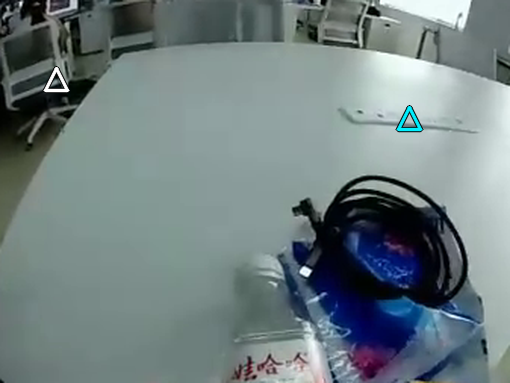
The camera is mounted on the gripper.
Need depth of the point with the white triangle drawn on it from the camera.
74.3 inches
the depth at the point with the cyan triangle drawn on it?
19.7 inches
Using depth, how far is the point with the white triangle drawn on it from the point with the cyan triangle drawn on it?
90.5 inches
